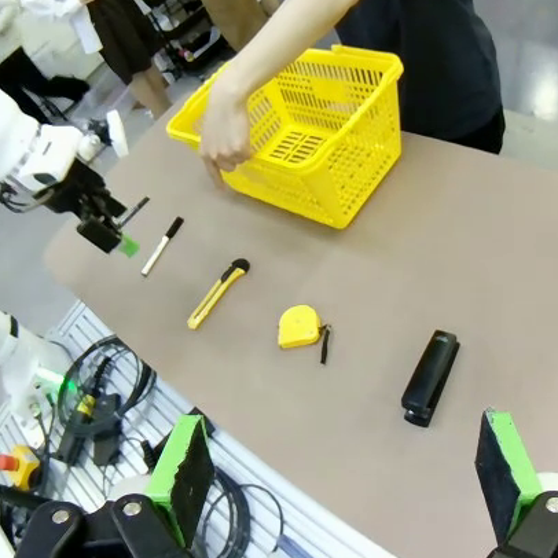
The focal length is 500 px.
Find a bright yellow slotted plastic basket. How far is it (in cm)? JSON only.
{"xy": [318, 176], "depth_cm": 66.2}
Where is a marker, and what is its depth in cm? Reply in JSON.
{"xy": [177, 224], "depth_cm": 94.2}
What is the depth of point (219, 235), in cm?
89.2
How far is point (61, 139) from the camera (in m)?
0.502
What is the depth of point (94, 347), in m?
1.020
